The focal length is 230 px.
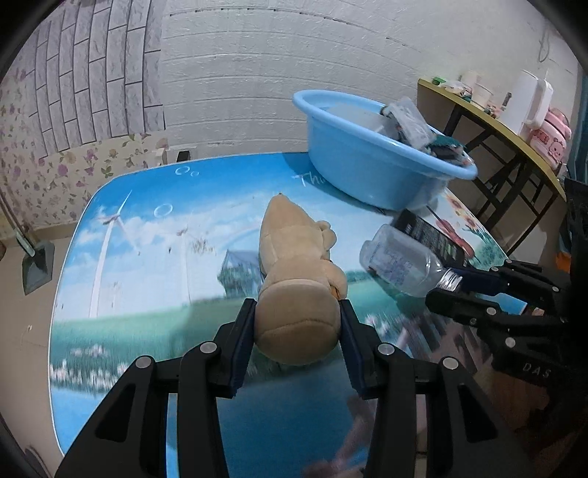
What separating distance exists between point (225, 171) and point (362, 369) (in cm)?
26.0

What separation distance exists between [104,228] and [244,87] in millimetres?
591

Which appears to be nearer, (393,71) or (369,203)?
(369,203)

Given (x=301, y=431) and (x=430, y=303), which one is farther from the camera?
(x=430, y=303)

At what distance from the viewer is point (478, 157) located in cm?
84.0

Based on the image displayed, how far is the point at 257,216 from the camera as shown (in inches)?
8.41

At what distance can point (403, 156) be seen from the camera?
16.6cm

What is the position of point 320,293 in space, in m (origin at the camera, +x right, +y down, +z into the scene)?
(0.011, 0.022, 0.103)

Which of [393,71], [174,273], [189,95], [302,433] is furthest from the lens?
[393,71]

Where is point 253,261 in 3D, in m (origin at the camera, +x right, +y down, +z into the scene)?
(-0.033, 0.013, 0.177)

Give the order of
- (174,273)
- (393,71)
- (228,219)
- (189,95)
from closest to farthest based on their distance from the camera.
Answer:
(174,273)
(228,219)
(189,95)
(393,71)

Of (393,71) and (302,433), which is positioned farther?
(393,71)

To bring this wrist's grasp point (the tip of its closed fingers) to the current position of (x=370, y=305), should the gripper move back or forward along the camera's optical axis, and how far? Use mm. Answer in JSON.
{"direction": "forward", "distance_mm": 34}

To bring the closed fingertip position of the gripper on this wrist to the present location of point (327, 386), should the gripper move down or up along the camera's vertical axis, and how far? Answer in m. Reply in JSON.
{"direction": "down", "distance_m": 0.053}

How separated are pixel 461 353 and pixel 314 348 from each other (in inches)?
5.89

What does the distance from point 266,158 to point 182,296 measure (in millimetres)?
218

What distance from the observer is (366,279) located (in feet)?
0.595

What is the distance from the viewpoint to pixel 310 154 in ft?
0.859

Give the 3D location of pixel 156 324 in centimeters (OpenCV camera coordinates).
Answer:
(-9.7, 5.5, 12.8)

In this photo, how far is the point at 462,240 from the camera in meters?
0.248

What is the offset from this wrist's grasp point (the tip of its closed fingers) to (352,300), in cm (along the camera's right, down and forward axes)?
(4.4, 0.8, 3.5)

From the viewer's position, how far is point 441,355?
0.457 feet

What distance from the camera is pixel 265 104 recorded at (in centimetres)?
60.6

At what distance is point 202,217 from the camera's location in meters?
0.202

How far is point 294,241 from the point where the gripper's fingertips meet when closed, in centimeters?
3.7

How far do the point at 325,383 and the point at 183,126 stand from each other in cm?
76.1

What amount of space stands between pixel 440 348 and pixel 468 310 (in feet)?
0.230
